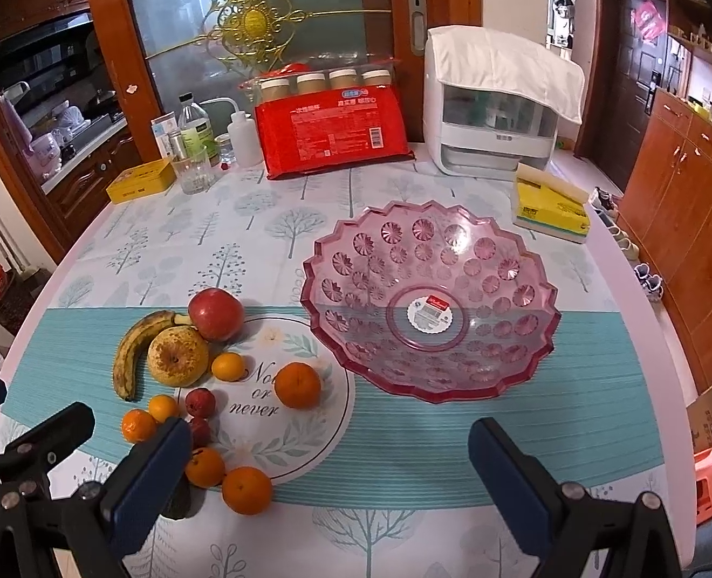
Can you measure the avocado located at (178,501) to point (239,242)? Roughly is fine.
0.38 meters
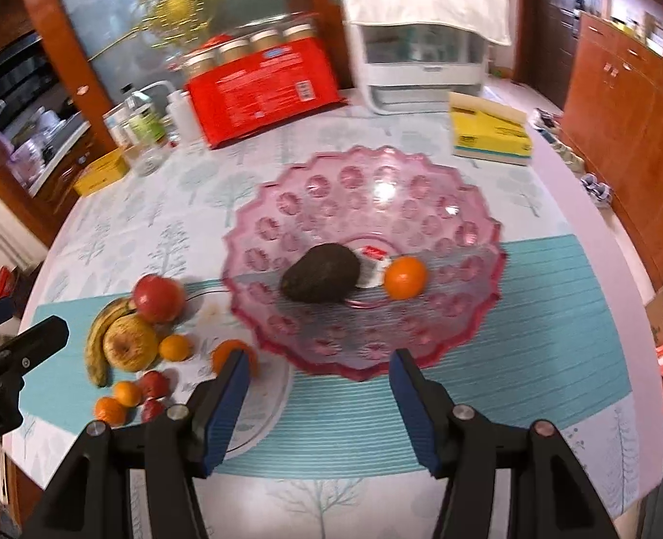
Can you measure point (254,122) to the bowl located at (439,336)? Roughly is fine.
0.50 meters
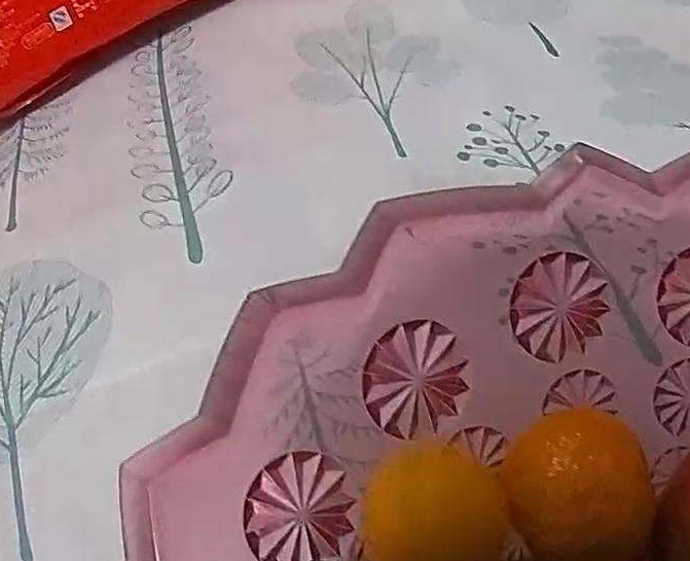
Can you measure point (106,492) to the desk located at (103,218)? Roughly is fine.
0.12 meters
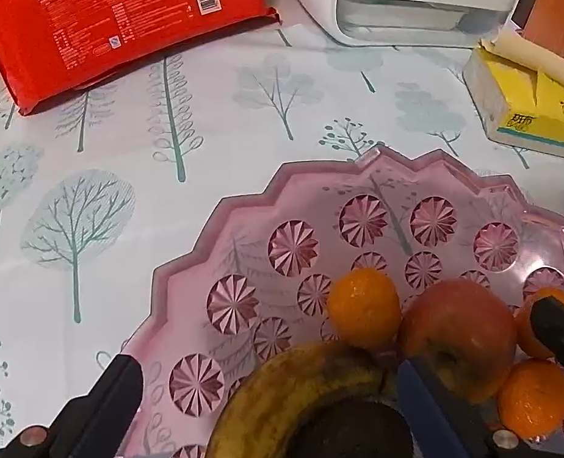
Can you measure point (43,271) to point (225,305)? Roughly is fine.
0.16 meters
